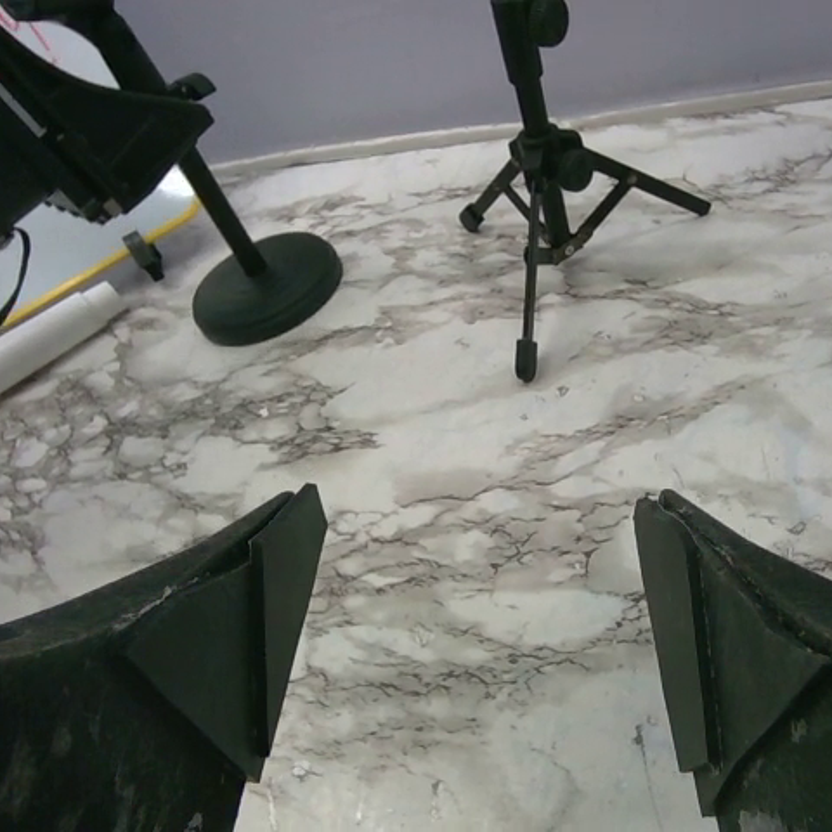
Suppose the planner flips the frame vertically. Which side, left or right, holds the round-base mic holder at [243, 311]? left
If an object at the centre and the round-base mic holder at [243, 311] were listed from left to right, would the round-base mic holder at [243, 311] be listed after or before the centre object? before
